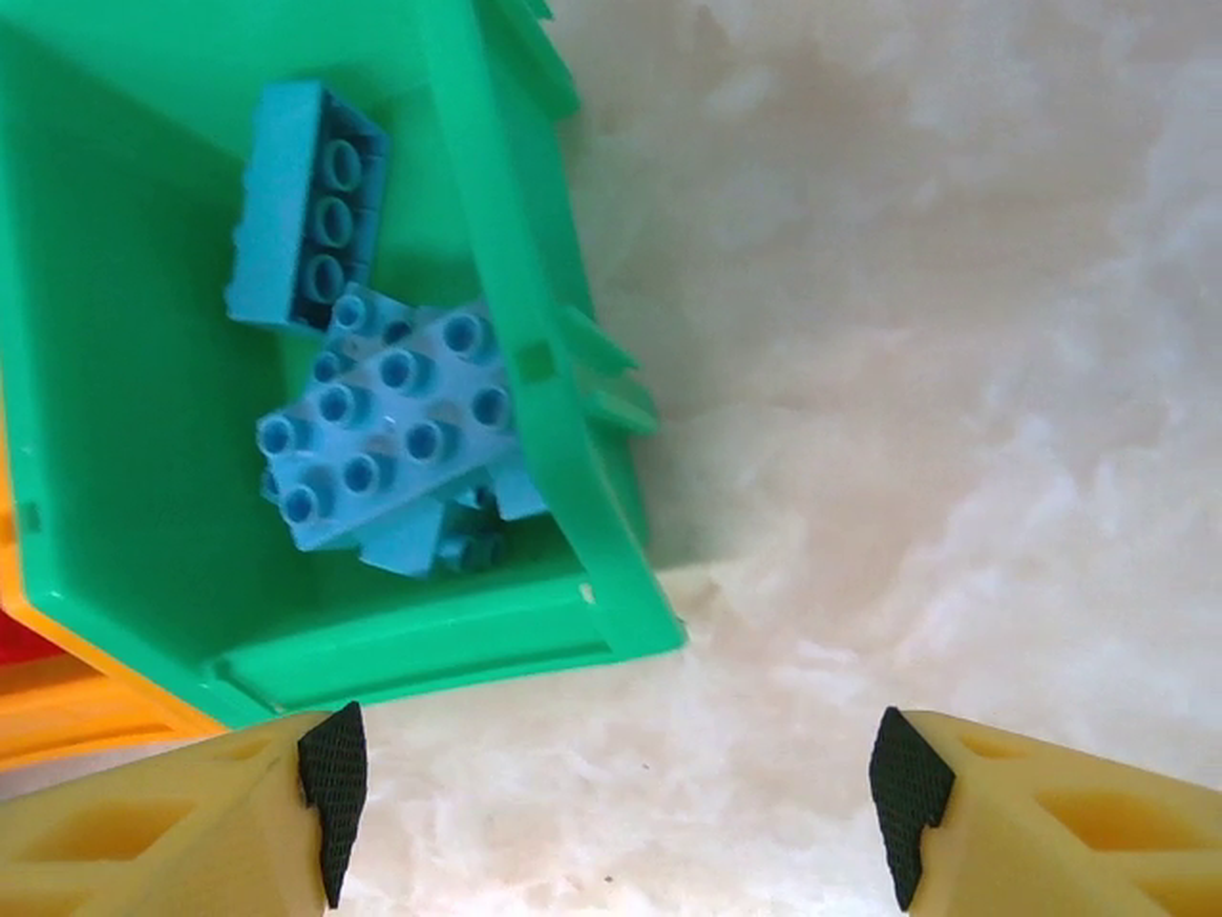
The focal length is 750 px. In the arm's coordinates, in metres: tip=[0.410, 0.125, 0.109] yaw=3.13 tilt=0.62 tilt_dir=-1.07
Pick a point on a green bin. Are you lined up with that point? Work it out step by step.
Green bin: at (516, 287)
Where the gripper would land, going straight down: (743, 639)
Gap right in the image ≈ -0.023 m
Gap up in the image ≈ 0.067 m
Image right, in the arm's axes = (cos(yaw), sin(yaw)) = (cos(3.13), sin(3.13)) = (-1.000, 0.012)
Image up, in the arm's axes = (-sin(yaw), cos(yaw)) = (-0.012, -1.000)
Move = gap right · image right + gap up · image up = -0.023 · (-1.000, 0.012) + 0.067 · (-0.012, -1.000) = (0.022, -0.067) m
New position = tip + move = (0.410, 0.125) + (0.022, -0.067) = (0.432, 0.058) m
Length of the move = √(0.022² + (-0.067)²) = 0.071 m
Lined up (within 0.02 m)? 0.071 ≥ 0.02, so no
